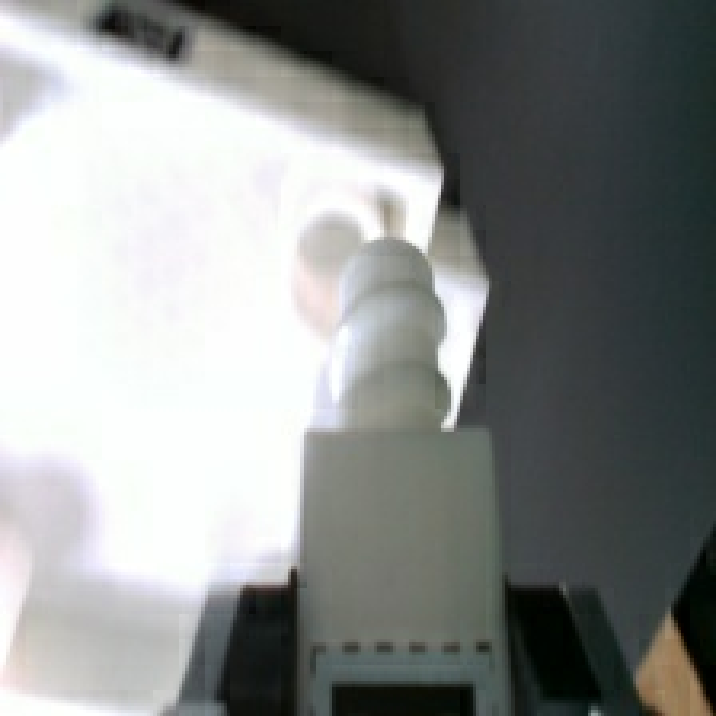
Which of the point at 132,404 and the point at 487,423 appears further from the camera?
the point at 487,423

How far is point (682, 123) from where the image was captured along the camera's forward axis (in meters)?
0.173

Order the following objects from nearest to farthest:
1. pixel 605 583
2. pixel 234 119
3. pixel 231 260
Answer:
pixel 234 119 → pixel 231 260 → pixel 605 583

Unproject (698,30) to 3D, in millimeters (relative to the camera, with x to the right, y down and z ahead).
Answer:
(109, -59, 164)

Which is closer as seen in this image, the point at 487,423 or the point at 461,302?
the point at 461,302

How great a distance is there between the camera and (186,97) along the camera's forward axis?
4.90 inches

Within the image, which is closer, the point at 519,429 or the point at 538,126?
the point at 538,126

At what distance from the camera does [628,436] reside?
0.217 metres

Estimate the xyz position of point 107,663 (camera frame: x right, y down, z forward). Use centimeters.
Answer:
(-10.4, 7.1, 20.7)

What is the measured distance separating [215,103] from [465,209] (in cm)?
8.8

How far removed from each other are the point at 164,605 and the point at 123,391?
0.201ft

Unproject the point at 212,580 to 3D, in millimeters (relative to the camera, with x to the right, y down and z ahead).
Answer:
(-64, 55, 216)

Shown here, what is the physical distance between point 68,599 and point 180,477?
5.9cm

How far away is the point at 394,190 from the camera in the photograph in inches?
5.53

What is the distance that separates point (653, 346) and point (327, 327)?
0.134m

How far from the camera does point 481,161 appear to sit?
17.1 cm

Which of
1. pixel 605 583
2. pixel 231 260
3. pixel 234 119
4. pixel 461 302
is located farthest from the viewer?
pixel 605 583

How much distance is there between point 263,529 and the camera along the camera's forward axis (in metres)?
0.211

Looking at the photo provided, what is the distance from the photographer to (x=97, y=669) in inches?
8.06

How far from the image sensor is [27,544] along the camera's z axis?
20.0 cm

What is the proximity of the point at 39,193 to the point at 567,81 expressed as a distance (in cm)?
16.9

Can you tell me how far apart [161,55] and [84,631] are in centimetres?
15.2

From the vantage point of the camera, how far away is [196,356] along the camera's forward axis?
7.19 inches
